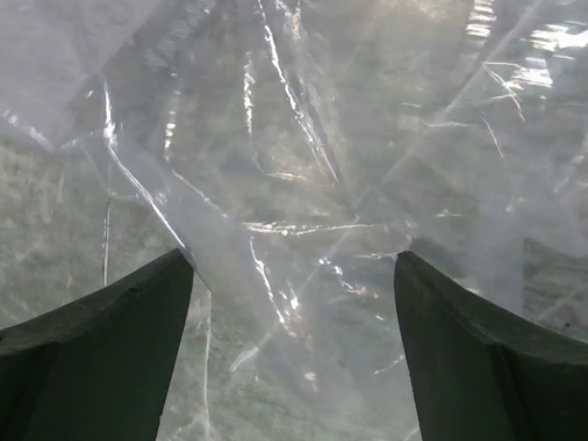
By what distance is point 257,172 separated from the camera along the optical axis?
20.3 cm

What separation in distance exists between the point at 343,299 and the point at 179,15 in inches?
5.71

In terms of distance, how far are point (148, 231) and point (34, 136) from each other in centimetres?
10.0

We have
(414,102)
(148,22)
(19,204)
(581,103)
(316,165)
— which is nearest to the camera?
(581,103)

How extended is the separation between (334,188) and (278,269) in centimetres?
5.0

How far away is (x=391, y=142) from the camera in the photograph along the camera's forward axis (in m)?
0.170

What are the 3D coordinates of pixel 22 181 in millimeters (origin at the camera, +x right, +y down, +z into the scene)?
(-172, -25, 292)

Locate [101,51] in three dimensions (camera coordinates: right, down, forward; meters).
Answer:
(-0.097, -0.085, 0.229)

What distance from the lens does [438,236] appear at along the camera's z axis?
0.562 feet

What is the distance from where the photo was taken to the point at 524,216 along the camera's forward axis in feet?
0.508

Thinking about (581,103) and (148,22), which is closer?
(581,103)

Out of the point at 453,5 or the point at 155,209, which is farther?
the point at 155,209

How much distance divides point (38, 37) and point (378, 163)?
0.203 meters

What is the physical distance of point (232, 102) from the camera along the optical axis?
0.655 ft

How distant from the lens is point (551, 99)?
14.1 centimetres

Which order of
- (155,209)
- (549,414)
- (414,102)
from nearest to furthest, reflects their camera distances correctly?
(549,414) < (414,102) < (155,209)

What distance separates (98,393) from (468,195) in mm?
131

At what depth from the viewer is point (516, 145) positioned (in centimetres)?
15.0

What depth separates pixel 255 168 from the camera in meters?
0.203

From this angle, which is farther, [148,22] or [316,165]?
[148,22]

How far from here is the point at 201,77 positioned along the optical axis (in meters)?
0.204

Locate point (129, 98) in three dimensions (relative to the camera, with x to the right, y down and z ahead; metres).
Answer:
(-0.082, -0.061, 0.228)

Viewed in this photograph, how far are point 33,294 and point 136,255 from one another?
0.118m
